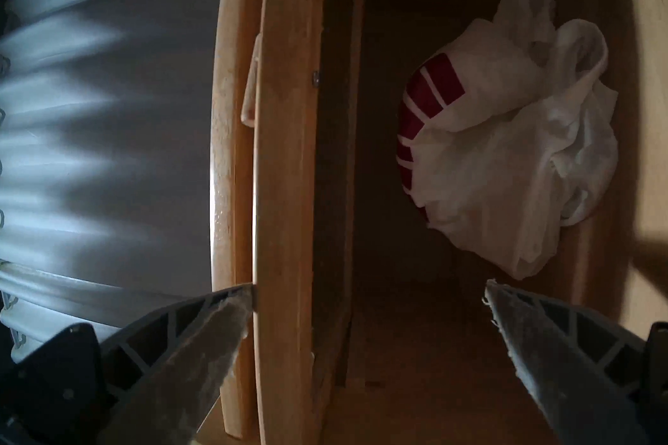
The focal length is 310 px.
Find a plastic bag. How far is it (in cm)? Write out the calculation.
Location: (506, 153)
Edges: (427, 224), (603, 37)
Span in the image = sqrt((603 - 427)^2 + (224 - 37)^2) = 257 px
Real span ≈ 16.4 cm
Depth = focal length * real span / span in the image = 310 * 16.4 / 257 = 19.8 cm
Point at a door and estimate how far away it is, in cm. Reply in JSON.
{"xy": [291, 198], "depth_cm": 11.3}
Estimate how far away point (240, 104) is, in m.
0.14
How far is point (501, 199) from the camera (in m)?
0.19
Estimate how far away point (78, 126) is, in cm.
94.5
